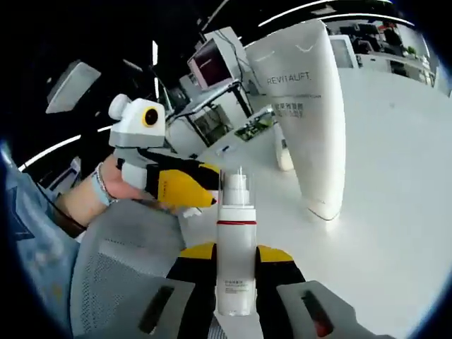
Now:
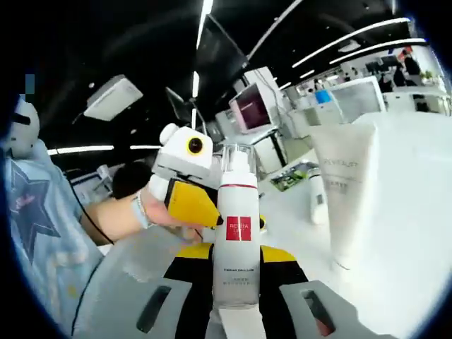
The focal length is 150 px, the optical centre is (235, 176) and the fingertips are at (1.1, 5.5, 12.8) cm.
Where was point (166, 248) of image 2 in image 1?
[137, 223]
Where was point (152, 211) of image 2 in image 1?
[112, 186]
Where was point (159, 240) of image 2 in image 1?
[128, 216]
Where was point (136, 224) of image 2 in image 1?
[98, 202]
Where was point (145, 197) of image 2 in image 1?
[104, 172]
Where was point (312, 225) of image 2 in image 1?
[280, 172]
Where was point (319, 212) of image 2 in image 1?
[285, 157]
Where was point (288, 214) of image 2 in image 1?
[254, 164]
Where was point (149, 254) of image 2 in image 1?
[122, 232]
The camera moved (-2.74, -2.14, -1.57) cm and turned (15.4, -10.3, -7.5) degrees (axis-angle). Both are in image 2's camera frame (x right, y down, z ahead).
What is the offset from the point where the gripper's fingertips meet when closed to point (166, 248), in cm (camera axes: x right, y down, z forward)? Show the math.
In image 1: (137, 223)
Lens distortion: too large to triangulate
Depth ≈ 25.2 cm
Right of the camera ≈ -13.8 cm
Down from the camera ≈ 14.4 cm
From the fingertips = (right, down, depth) - fingertips = (-13.8, 14.4, 25.2) - (1.1, 5.5, 12.8) = (-14.9, 8.9, 12.4) cm
Between the fingers? no
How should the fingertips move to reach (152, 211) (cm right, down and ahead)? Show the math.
In image 1: (112, 186)
Lens distortion: too large to triangulate
Depth ≈ 19.7 cm
Right of the camera ≈ -12.6 cm
Down from the camera ≈ 5.3 cm
From the fingertips = (right, down, depth) - fingertips = (-12.6, 5.3, 19.7) - (1.1, 5.5, 12.8) = (-13.7, -0.2, 6.9) cm
Between the fingers? no
